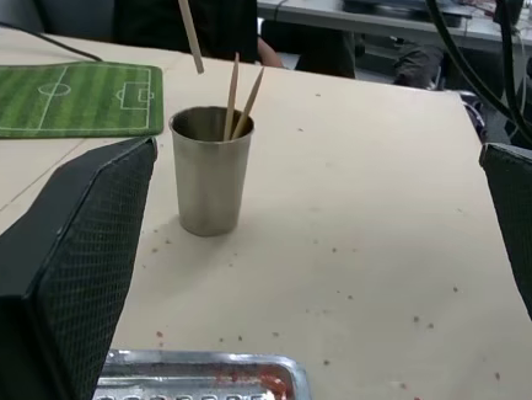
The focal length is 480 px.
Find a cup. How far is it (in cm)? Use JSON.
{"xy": [210, 165], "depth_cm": 34.1}
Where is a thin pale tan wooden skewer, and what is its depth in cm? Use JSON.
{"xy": [235, 134], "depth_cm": 36.7}
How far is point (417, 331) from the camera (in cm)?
30.1
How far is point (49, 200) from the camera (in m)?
0.070
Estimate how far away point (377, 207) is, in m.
0.424
